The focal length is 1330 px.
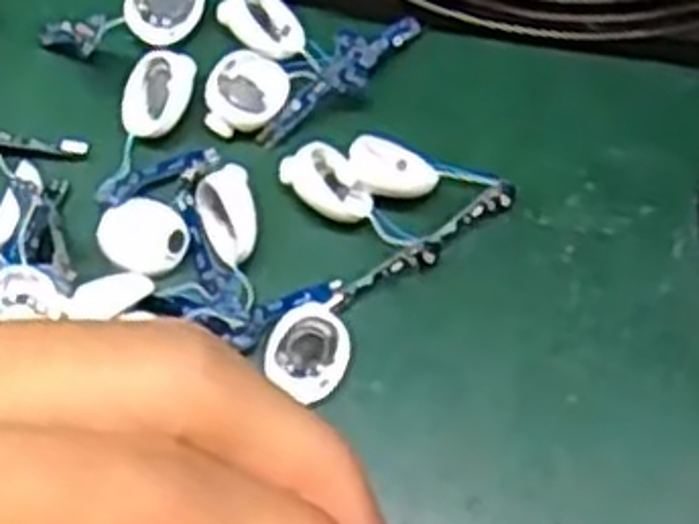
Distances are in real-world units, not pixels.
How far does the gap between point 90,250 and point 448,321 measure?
0.073m

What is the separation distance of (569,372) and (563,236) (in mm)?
29

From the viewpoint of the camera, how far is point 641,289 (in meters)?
0.271

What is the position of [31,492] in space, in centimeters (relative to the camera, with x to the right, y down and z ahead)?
(-4.0, 2.9, 16.5)

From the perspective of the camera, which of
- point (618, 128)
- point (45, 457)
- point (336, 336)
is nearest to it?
point (45, 457)

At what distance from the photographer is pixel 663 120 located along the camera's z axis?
28.2 centimetres

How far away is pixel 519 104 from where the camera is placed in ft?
0.927

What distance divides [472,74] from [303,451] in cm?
11.2

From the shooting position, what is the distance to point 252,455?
197 mm

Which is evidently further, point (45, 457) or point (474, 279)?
point (474, 279)

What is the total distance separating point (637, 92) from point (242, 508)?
0.146m

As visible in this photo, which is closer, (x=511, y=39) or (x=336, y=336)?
(x=336, y=336)

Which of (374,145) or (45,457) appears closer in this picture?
(45,457)

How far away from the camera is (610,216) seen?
0.905ft

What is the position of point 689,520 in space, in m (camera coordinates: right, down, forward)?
(0.064, 0.049, 0.256)

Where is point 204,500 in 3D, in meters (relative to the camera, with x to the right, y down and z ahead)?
(-0.019, 0.032, 0.176)

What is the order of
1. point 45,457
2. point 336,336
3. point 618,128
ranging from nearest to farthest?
point 45,457 < point 336,336 < point 618,128

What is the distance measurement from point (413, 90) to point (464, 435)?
74 millimetres

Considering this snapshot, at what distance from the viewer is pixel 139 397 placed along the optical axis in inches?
7.41

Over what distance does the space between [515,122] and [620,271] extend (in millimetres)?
38

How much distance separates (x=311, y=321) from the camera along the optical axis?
0.835 feet

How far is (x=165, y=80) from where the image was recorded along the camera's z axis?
0.270m

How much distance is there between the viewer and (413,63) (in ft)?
0.927
